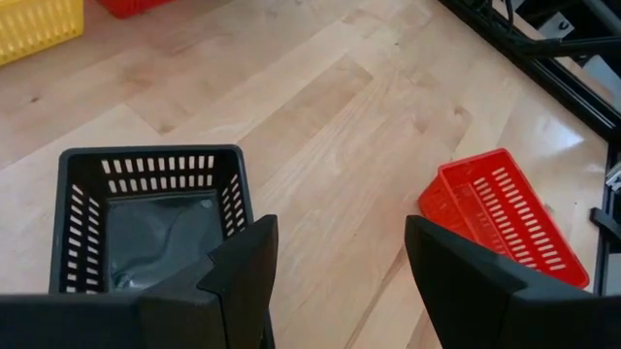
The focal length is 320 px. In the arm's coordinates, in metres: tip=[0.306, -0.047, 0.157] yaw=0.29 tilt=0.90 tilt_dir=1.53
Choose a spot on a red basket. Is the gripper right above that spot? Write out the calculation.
Red basket: at (479, 200)
Going straight down, the gripper lands at: (247, 293)
Gap right in the picture ≈ 0.260 m
Gap up in the picture ≈ 0.115 m
Picture right, in the arm's axes = (cos(yaw), sin(yaw)) = (cos(0.29), sin(0.29)) = (0.958, 0.286)
Picture up, in the arm's axes = (-sin(yaw), cos(yaw)) = (-0.286, 0.958)
Move = gap right × picture right + gap up × picture up = 0.260 × (0.958, 0.286) + 0.115 × (-0.286, 0.958) = (0.216, 0.185) m
Target = tip + move = (0.306, -0.047) + (0.216, 0.185) = (0.522, 0.138) m
Distance to move = √(0.216² + 0.185²) = 0.284 m
Lined up (within 0.02 m)? 0.284 ≥ 0.02, so no
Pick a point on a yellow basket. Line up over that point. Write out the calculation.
Yellow basket: at (40, 22)
Going straight down, the gripper lands at: (247, 293)
Gap right in the picture ≈ -0.188 m
Gap up in the picture ≈ 0.190 m
Picture right, in the arm's axes = (cos(yaw), sin(yaw)) = (cos(0.29), sin(0.29)) = (0.958, 0.286)
Picture up, in the arm's axes = (-sin(yaw), cos(yaw)) = (-0.286, 0.958)
Move = gap right × picture right + gap up × picture up = -0.188 × (0.958, 0.286) + 0.190 × (-0.286, 0.958) = (-0.234, 0.128) m
Target = tip + move = (0.306, -0.047) + (-0.234, 0.128) = (0.072, 0.081) m
Distance to move = √((-0.234)² + 0.128²) = 0.267 m
Lined up before the move (within 0.02 m)? 0.267 ≥ 0.02, so no
